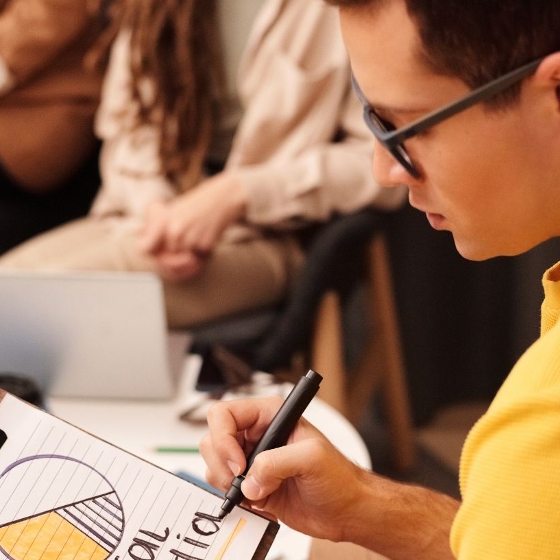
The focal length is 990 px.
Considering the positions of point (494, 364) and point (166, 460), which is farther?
point (494, 364)

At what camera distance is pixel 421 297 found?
2419mm

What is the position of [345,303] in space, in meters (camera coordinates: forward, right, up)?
(2.10, 0.14, -0.05)

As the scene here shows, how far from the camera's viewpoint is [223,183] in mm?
1873

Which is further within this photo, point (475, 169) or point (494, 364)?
point (494, 364)

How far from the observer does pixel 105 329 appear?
54.7 inches

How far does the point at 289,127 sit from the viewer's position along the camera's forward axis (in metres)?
1.98

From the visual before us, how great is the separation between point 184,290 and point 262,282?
0.15m

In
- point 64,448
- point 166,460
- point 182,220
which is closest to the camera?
point 64,448

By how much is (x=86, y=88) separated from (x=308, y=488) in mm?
1547

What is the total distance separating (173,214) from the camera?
186cm

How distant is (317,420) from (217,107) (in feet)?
2.99

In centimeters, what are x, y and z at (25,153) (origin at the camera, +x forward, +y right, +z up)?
(223, -58, 29)

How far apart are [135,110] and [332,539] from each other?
4.25 feet

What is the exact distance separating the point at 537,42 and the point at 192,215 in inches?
46.3

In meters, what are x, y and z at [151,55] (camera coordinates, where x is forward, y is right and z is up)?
(2.03, -0.26, 0.46)

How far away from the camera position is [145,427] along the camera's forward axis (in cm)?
138

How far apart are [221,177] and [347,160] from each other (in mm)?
242

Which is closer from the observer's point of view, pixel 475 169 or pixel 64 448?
pixel 475 169

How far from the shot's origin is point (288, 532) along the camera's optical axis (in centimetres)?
116

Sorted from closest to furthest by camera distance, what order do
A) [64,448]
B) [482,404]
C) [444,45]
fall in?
[444,45] → [64,448] → [482,404]

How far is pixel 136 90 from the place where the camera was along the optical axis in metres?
2.05

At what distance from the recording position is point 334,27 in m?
1.96
